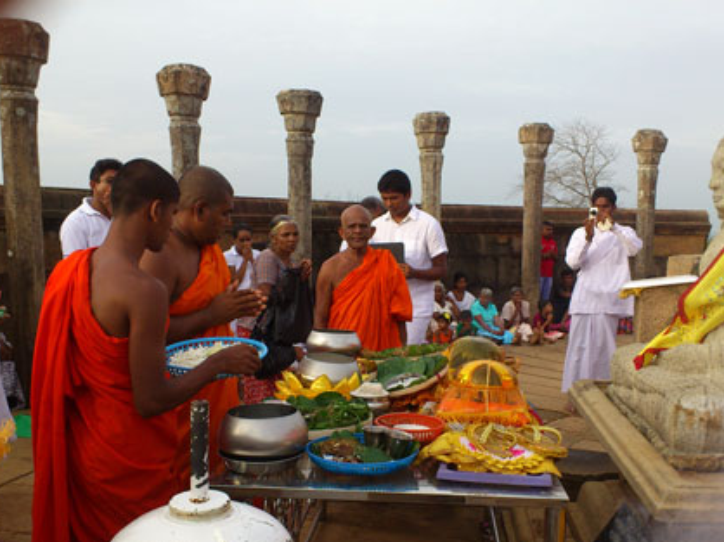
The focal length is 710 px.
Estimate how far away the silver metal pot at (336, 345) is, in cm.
392.0
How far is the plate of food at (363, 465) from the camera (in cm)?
247.3
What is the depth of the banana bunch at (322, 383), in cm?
331.1
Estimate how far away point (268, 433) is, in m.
2.443
